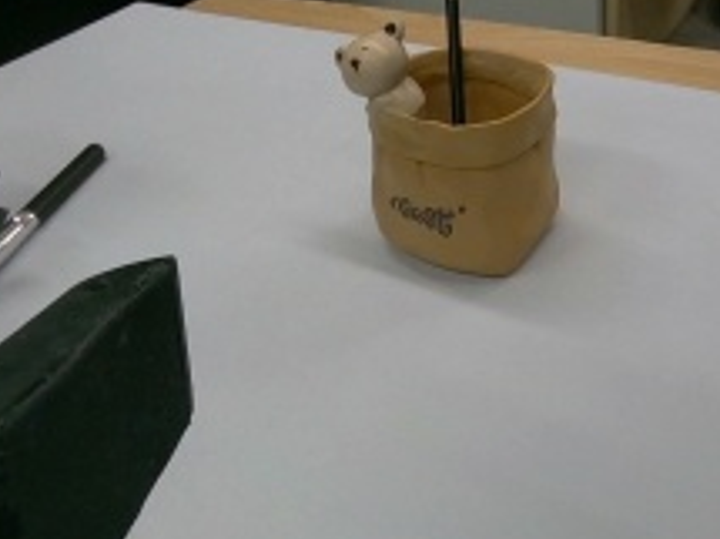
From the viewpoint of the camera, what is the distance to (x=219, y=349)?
314 millimetres

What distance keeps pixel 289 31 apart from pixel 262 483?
0.42 metres

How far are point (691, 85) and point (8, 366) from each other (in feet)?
1.51

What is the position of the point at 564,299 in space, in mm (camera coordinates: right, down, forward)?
(85, 12, 295)

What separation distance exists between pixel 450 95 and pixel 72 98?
0.35m

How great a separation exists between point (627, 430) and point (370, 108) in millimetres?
158

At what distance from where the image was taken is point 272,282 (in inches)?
13.47

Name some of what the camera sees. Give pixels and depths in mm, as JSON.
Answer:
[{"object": "thin brush", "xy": [453, 8], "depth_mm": 314}]

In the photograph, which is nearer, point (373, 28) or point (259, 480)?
point (259, 480)

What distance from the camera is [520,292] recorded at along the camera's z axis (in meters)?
0.30

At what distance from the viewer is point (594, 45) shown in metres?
0.51

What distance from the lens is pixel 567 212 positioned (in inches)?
13.33

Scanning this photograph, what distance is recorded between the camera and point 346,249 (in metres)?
0.35

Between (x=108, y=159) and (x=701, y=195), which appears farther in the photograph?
(x=108, y=159)

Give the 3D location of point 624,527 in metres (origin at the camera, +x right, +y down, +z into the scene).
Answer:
(0.081, 0.078, 0.216)

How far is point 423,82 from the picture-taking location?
32.5 cm

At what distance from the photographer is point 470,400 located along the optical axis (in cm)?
26.6

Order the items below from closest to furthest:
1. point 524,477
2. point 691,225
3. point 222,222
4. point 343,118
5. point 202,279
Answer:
1. point 524,477
2. point 691,225
3. point 202,279
4. point 222,222
5. point 343,118
